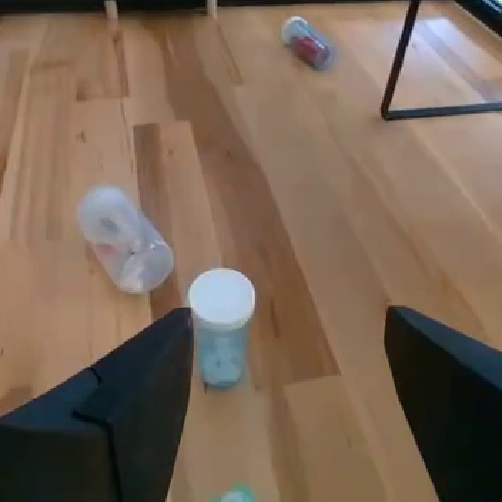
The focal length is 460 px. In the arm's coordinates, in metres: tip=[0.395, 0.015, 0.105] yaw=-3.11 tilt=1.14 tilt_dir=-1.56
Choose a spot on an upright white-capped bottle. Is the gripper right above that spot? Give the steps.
Upright white-capped bottle: at (221, 330)
Spot straight below the gripper: (266, 484)
Offset right in the image ≈ -0.020 m
Offset up in the image ≈ 0.041 m
Image right, in the arm's axes = (cos(yaw), sin(yaw)) = (cos(-3.11), sin(-3.11)) = (-1.000, -0.032)
Image up, in the arm's axes = (-sin(yaw), cos(yaw)) = (0.032, -1.000)
Move = offset right × image right + offset up × image up = -0.020 × (-1.000, -0.032) + 0.041 × (0.032, -1.000) = (0.021, -0.040) m
Goal = tip + move = (0.395, 0.015) + (0.021, -0.040) = (0.416, -0.025) m
Distance to move = √(0.021² + (-0.040)²) = 0.045 m
Lined up (within 0.02 m)? 0.045 ≥ 0.02, so no
